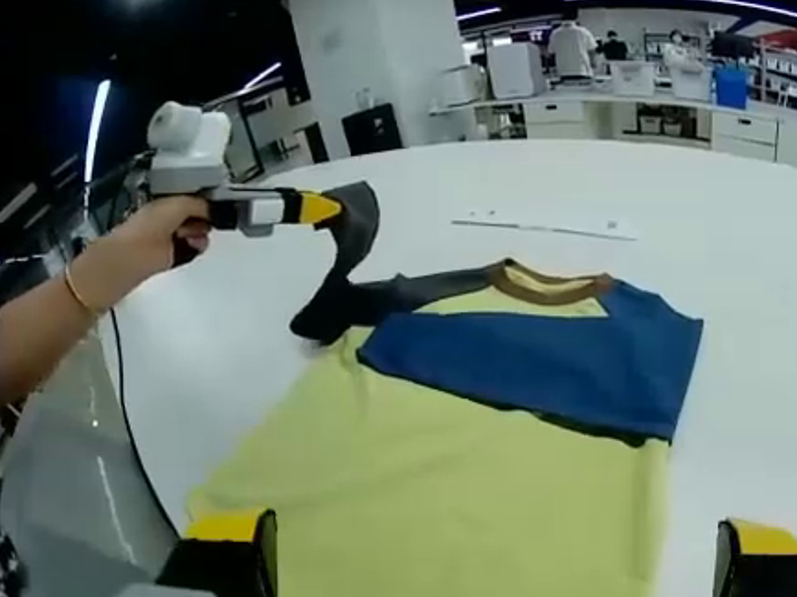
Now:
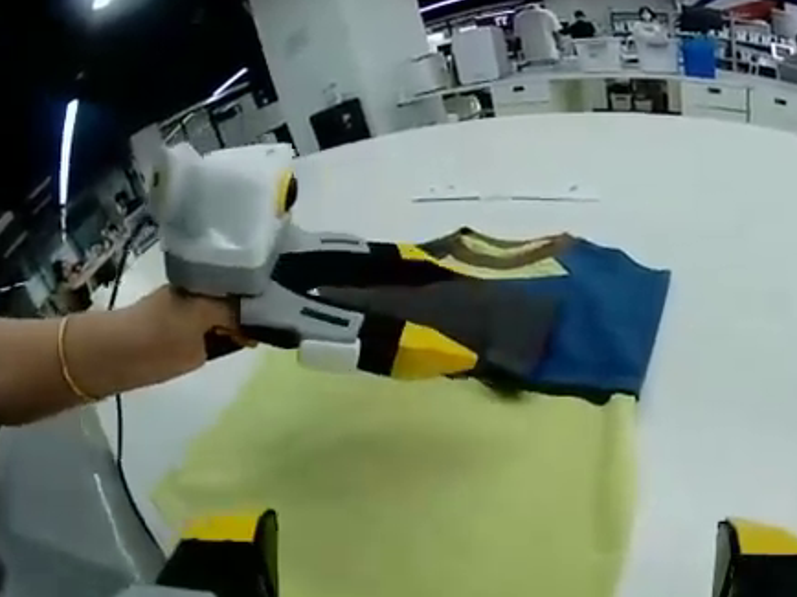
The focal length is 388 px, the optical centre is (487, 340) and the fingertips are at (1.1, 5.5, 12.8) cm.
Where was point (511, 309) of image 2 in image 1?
[553, 347]
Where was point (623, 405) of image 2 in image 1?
[657, 449]
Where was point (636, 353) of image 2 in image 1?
[669, 400]
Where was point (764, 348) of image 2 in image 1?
[785, 398]
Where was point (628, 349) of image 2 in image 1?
[663, 396]
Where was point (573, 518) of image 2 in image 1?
[606, 549]
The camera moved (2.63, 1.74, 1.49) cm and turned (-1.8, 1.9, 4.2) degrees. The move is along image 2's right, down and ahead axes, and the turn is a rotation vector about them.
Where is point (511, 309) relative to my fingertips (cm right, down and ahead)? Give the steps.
In image 1: (553, 347)
Lens distortion: small
Without the rotation = (553, 347) rotated by (1.8, -1.9, -4.2) degrees = (540, 330)
Disparity in x = 540 - 511 = 29 px
Pixels from centre = 540 - 487 = 53 px
Depth = (focal length * move right - pixels from centre * move ahead) / disparity = (388 * 2.63 - 53 * 1.49) / 29 = (1020.44 - 78.97) / 29 = 941.47 / 29 = 32.5 cm
Right of the camera = (x - centre x) * depth / focal length = (511 - 487) * 32.5 / 388 = 2.0 cm
Down from the camera = (y - centre y) * depth / focal length = (309 - 340) * 32.5 / 388 = -2.6 cm
From the fingertips = (right, down, depth) - fingertips = (2.0, -2.6, 32.5) - (1.1, 5.5, 12.8) = (0.9, -8.1, 19.7) cm
Between the fingers? no
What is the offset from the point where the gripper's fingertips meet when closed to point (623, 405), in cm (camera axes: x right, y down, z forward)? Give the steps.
In image 1: (657, 449)
Lens distortion: too large to triangulate
Depth by eye ~ 23.0 cm
Right of the camera ~ 8.5 cm
Down from the camera ~ 4.0 cm
From the fingertips = (right, down, depth) - fingertips = (8.5, 4.0, 23.0) - (1.1, 5.5, 12.8) = (7.4, -1.5, 10.2) cm
Between the fingers? no
